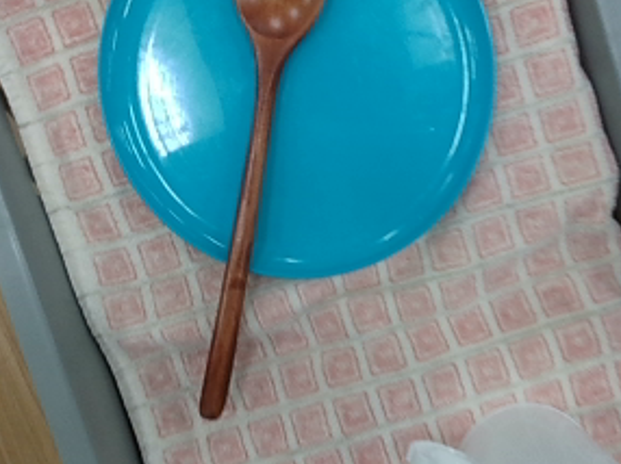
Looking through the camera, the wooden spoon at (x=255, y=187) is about 12 inches away.
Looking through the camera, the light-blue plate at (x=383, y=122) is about 12 inches away.
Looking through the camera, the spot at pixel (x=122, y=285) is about 13 inches away.
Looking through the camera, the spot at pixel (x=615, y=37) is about 11 inches away.
